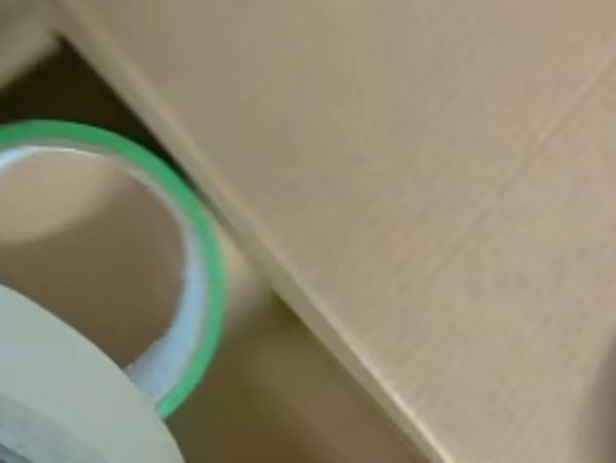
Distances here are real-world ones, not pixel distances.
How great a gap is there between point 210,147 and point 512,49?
0.264 ft

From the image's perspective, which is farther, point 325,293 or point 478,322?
point 478,322

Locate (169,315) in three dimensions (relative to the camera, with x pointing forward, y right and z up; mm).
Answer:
(252, -45, -27)

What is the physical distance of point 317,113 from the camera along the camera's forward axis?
6.48 inches

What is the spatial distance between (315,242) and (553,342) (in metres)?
0.066

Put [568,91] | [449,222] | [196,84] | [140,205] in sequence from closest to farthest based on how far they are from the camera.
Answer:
[196,84] < [449,222] < [568,91] < [140,205]

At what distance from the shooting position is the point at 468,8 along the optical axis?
187mm

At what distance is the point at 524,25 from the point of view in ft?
0.638

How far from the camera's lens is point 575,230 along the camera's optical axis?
0.197 metres

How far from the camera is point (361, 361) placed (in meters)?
0.164

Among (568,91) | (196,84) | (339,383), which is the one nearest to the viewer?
(196,84)

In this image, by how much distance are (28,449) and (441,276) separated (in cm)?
12.8

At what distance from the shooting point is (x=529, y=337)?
0.186 m

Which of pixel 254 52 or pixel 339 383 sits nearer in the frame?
pixel 254 52

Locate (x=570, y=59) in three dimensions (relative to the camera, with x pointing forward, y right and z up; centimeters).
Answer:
(20.1, 6.1, 4.0)

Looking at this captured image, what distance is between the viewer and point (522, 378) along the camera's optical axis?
0.601 ft

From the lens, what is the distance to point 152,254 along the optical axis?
249 mm

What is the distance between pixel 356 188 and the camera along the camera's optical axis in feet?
0.548

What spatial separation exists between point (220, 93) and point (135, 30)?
0.066ft

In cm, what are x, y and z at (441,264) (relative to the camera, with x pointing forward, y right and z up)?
(17.6, 2.8, -0.7)

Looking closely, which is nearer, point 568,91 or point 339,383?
point 568,91

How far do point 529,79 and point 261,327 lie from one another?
0.115 metres

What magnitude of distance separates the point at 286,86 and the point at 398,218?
3.6 centimetres
